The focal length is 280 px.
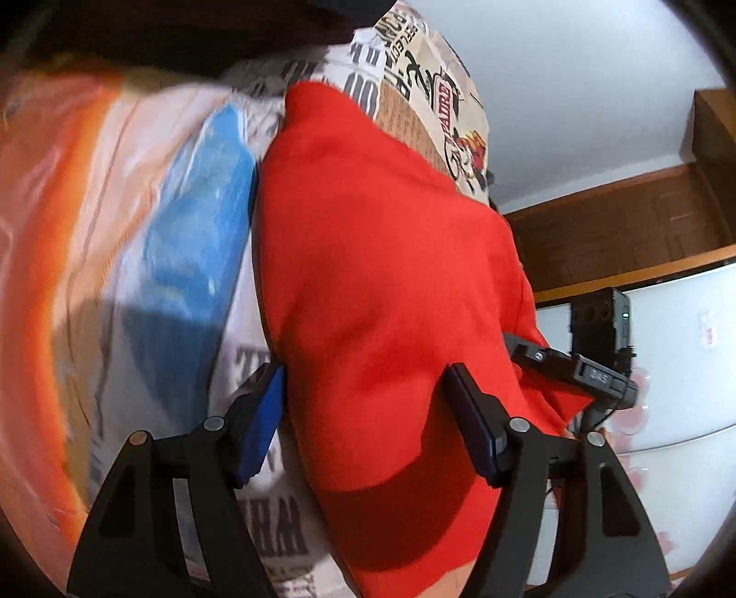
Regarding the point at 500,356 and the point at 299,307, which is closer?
the point at 299,307

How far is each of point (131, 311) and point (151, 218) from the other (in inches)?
1.56

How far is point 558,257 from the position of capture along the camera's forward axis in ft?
5.456

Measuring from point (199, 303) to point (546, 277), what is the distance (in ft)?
6.816

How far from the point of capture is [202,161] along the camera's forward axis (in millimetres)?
105

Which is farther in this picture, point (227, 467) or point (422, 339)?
point (422, 339)

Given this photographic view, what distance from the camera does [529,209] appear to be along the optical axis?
1.919m

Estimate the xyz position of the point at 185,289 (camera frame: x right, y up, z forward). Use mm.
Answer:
(-71, 3, 93)

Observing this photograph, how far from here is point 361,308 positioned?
0.100 m

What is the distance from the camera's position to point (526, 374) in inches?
7.92

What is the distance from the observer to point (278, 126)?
14.0 centimetres

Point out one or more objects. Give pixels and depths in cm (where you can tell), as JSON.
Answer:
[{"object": "large red garment", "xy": [386, 275], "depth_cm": 10.4}, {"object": "wooden cabinet", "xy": [620, 221]}]

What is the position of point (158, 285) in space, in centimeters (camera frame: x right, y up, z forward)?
(-8.1, 0.4, 8.8)

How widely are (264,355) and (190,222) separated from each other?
0.064m

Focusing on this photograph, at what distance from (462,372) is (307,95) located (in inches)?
6.00

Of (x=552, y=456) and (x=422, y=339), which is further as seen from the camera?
(x=422, y=339)

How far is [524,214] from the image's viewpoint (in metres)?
1.943

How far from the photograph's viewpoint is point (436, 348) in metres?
0.109
